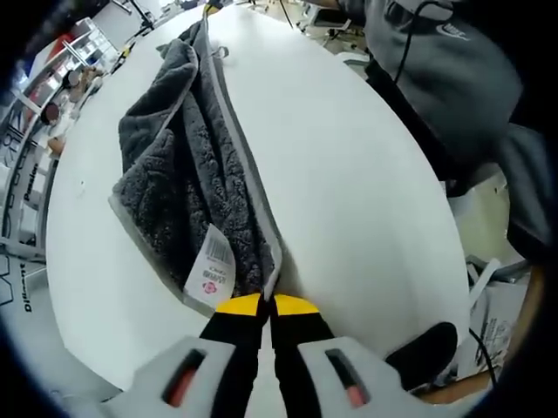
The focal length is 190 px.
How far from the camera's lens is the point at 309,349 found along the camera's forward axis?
0.05 m

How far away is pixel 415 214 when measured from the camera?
13.7 cm

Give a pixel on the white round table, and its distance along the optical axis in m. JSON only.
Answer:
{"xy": [349, 192], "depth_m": 0.153}

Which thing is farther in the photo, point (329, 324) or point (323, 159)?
point (323, 159)

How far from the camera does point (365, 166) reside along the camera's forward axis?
0.16 m

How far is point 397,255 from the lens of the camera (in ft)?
0.43

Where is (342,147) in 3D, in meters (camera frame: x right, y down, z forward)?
(0.066, -0.060, 0.163)

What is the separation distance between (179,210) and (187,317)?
111mm

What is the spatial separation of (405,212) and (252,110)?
19.7cm

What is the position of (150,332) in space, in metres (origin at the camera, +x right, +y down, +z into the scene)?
(-0.151, 0.150, 0.147)

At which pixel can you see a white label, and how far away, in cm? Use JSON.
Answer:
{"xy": [210, 269], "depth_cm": 11.5}

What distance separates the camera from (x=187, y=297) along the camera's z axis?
0.11 metres

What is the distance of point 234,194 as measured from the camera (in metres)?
0.14

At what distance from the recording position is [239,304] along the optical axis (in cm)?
9.2

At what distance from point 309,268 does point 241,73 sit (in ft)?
0.90

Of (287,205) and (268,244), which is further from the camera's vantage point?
(287,205)

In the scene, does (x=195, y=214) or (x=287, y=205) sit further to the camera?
(x=287, y=205)

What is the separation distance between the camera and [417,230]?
0.437 ft

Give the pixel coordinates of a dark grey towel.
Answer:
(188, 173)

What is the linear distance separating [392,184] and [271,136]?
12.9 cm
